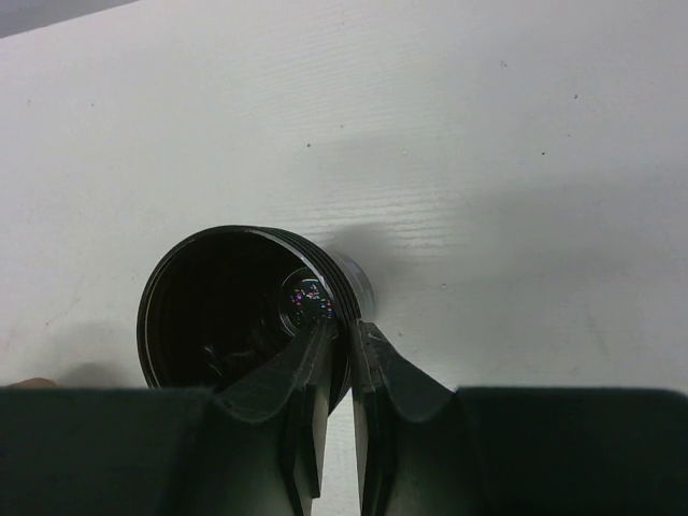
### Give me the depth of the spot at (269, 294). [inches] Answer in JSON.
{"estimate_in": 8}

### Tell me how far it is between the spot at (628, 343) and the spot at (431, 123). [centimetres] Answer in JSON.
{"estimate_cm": 16}

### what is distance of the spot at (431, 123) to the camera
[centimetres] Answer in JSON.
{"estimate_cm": 25}

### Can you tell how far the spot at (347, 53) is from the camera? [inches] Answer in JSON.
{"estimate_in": 10}

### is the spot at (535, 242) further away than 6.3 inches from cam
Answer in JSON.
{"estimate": true}

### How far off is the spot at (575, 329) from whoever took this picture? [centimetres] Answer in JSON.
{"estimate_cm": 23}

